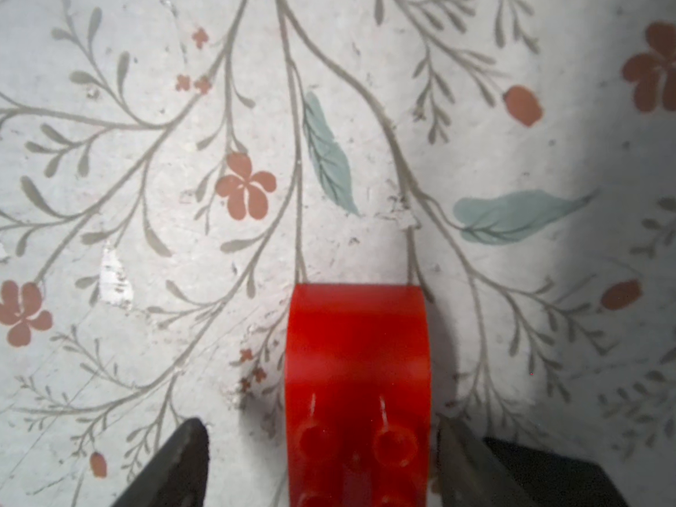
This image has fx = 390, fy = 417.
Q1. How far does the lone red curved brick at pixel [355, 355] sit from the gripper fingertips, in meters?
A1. 0.027 m.

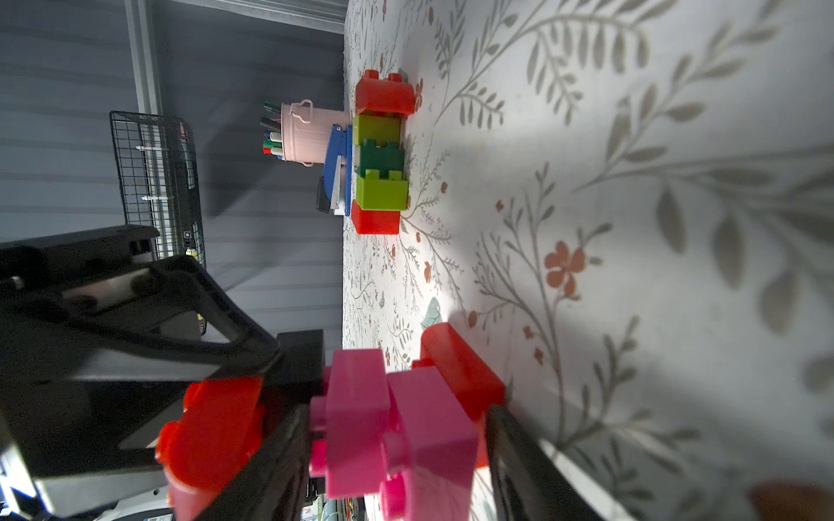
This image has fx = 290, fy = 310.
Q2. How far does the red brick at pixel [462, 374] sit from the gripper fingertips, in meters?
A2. 0.025 m.

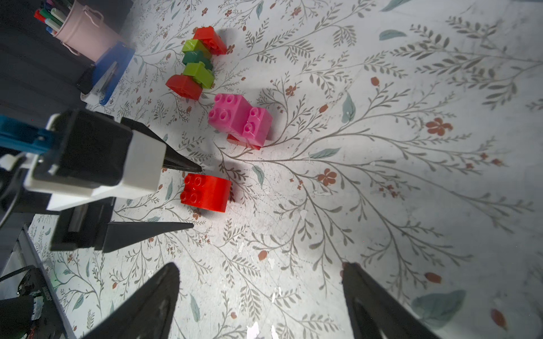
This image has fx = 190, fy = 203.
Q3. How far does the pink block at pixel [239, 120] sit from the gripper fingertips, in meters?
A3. 0.129 m.

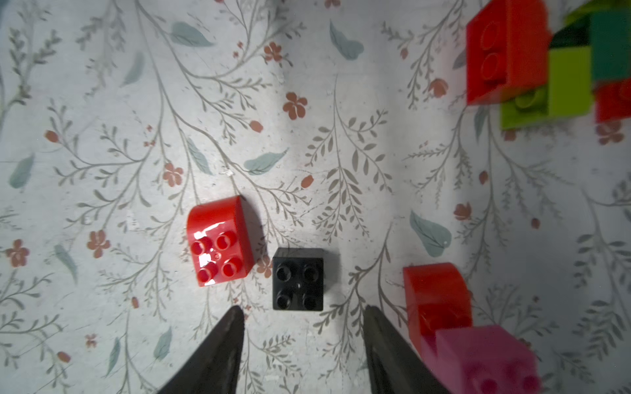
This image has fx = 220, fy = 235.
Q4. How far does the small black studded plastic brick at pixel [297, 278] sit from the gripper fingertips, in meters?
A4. 0.042 m.

